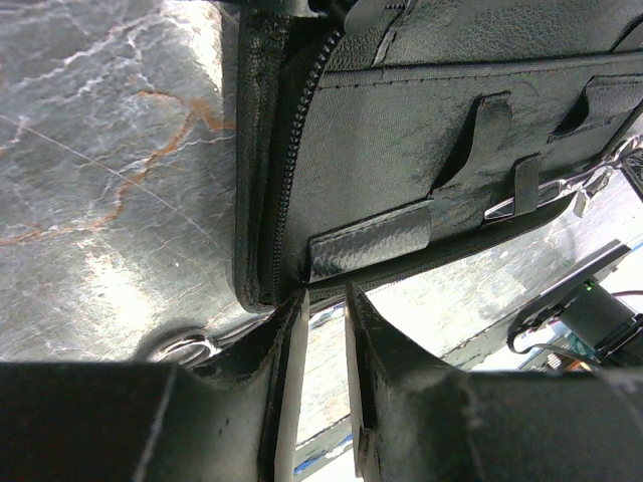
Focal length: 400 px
- What's the distance to the spot at pixel column 148, row 172 from the camera position? Answer in a sentence.
- The distance between the camera and the spot at pixel column 148, row 172 comes out to 3.6 inches.
- Distance of the spot at pixel column 215, row 205 from the lens? Answer in a sentence.
- The camera sees the spot at pixel column 215, row 205 at a depth of 4.3 inches.
- closer to camera: the spot at pixel column 44, row 45 or the spot at pixel column 544, row 62? Answer in a sentence.
- In the depth comparison of the spot at pixel column 44, row 45 and the spot at pixel column 544, row 62, the closer one is the spot at pixel column 44, row 45.
